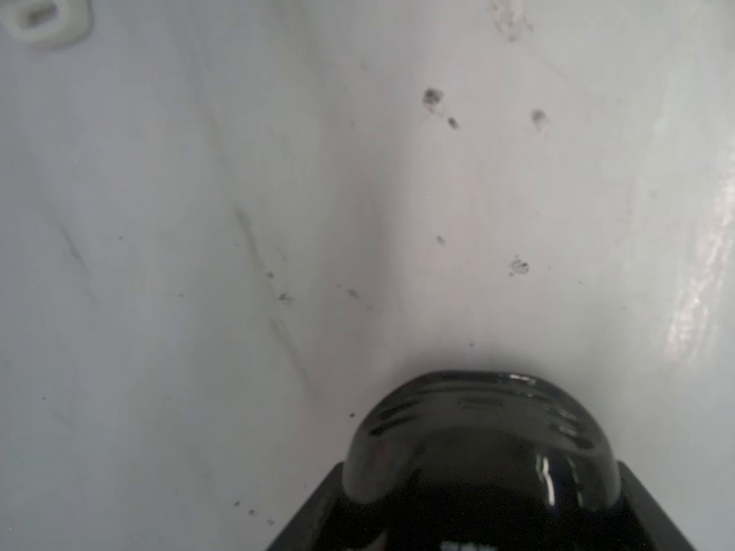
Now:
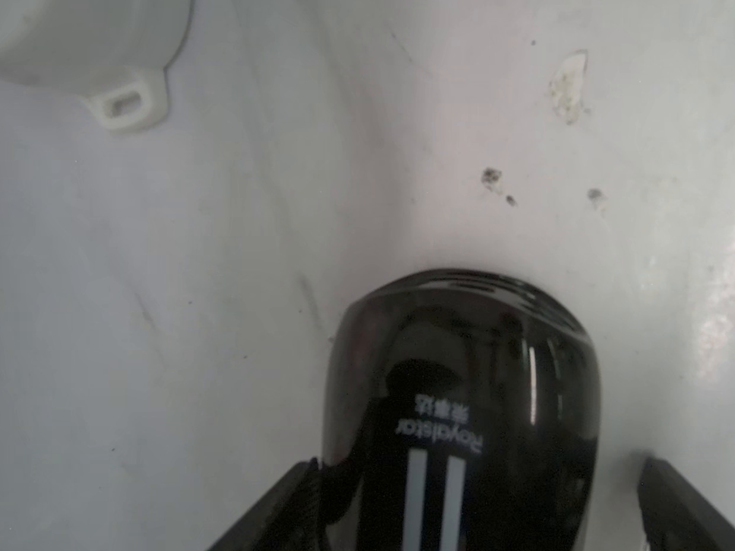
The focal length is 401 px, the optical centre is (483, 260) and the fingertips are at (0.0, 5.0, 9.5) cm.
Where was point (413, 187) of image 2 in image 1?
[352, 109]
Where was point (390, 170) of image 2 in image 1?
[328, 90]
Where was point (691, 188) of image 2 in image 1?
[635, 109]
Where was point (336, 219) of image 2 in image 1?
[274, 145]
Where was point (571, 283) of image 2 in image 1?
[514, 211]
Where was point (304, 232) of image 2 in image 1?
[239, 159]
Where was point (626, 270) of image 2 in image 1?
[569, 196]
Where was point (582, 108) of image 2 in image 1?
[524, 24]
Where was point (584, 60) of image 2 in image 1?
out of view
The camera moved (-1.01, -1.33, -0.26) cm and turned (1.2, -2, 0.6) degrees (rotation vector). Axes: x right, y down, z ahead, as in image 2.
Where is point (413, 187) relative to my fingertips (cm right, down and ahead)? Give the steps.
Match in image 1: (352, 109)
Lens distortion: small
Corrected for the turn = (352, 109) rotated by (-1.2, 2, -0.6) degrees = (367, 121)
Shift in y = 121 - 187 = -66 px
Pixels from centre = 121 - 260 = -139 px
Depth = (focal length * move down - pixels from centre * move ahead) / shift = (401 * (-1.33) - (-139) * (-0.26)) / (-66) = (-533.33 - 36.14) / (-66) = -569.47 / (-66) = 8.6 cm
Right of the camera = (x - centre x) * depth / focal length = (413 - 483) * 8.6 / 401 = -1.5 cm
Down from the camera = (y - centre y) * depth / focal length = (187 - 260) * 8.6 / 401 = -1.6 cm
From the fingertips = (right, down, depth) - fingertips = (-1.5, -1.6, 8.6) - (0.0, 5.0, 9.5) = (-1.5, -6.6, -0.9) cm
Would closing now pinch that exact spot? no
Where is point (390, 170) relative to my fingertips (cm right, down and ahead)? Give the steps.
Match in image 1: (328, 90)
Lens distortion: small
Corrected for the turn = (328, 90) rotated by (-1.2, 2, -0.6) degrees = (343, 103)
Shift in y = 103 - 170 = -67 px
Pixels from centre = 103 - 260 = -157 px
Depth = (focal length * move down - pixels from centre * move ahead) / shift = (401 * (-1.33) - (-157) * (-0.26)) / (-67) = (-533.33 - 40.82) / (-67) = -574.15 / (-67) = 8.6 cm
Right of the camera = (x - centre x) * depth / focal length = (390 - 483) * 8.6 / 401 = -2.0 cm
Down from the camera = (y - centre y) * depth / focal length = (170 - 260) * 8.6 / 401 = -1.9 cm
From the fingertips = (right, down, depth) - fingertips = (-2.0, -1.9, 8.6) - (0.0, 5.0, 9.5) = (-2.0, -6.9, -0.9) cm
Would closing now pinch that exact spot? no
